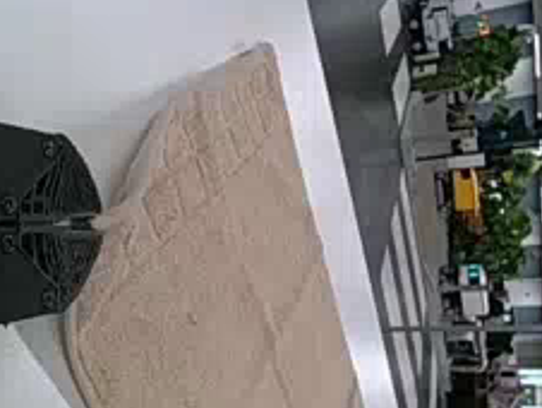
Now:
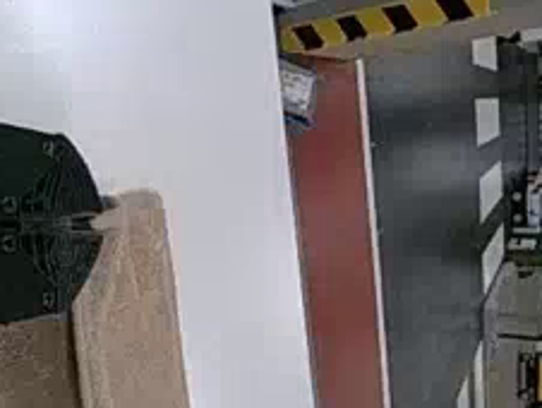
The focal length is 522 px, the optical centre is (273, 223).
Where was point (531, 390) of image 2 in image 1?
[448, 203]
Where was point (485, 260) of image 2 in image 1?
[395, 93]
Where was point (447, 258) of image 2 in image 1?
[362, 98]
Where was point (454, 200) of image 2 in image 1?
[360, 38]
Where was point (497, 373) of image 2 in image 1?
[419, 194]
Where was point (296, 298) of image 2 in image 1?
[328, 113]
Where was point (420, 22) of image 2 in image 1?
out of view
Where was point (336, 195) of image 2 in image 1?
hidden
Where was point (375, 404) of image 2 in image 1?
hidden
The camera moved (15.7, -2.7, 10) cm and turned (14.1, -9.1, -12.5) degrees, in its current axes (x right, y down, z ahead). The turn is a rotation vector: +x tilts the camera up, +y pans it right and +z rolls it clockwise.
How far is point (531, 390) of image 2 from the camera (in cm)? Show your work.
Same point in image 1: (448, 203)
Lens distortion: small
With the camera's turn undone = (448, 203) rotated by (-14.1, 9.1, 12.5) degrees = (539, 388)
Parallax in x = 539 - 531 = 8 px, too small to triangulate
Depth by eye ≈ 890.4 cm
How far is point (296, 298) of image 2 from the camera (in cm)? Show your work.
Same point in image 1: (328, 113)
Lens distortion: small
With the camera's turn undone = (328, 113) rotated by (-14.1, 9.1, 12.5) degrees = (421, 265)
Parallax in x = 421 - 296 = 125 px
Pixels from centre = 421 - 273 = 148 px
Depth = (focal length * move right - pixels from centre * move ahead) / parallax = (522 * 15.7 - 148 * 10) / 125 = (8195.4 - 1480) / 125 = 6715.4 / 125 = 53.7 cm
